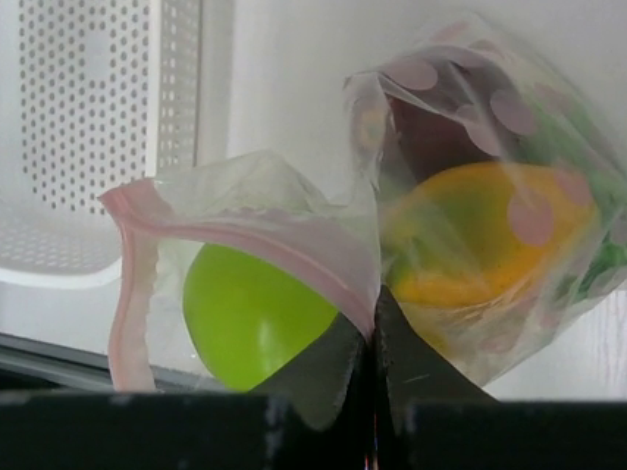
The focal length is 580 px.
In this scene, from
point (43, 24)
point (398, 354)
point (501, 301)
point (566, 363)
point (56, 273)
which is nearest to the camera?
point (398, 354)

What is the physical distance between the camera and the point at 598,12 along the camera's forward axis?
0.370 m

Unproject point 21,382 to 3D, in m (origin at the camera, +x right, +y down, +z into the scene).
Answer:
(-0.283, 0.142, 0.585)

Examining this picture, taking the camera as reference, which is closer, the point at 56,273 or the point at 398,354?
the point at 398,354

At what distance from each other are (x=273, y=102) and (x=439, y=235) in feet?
0.835

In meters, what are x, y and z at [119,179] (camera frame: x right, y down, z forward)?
(-0.167, -0.049, 0.517)

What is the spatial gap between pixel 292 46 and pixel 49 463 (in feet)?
1.461

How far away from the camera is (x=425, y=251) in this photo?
9.64 inches

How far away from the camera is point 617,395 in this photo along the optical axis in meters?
0.398

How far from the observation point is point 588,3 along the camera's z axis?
37.2 centimetres

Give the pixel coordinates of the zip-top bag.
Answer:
[527,143]

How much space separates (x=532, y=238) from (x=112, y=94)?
1.286 feet

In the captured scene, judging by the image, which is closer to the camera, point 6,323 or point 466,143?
point 466,143

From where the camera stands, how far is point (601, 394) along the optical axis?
402 millimetres

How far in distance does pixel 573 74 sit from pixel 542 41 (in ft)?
0.101

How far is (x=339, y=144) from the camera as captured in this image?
44.6 cm

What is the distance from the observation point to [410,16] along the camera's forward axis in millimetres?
415

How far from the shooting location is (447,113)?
0.273m
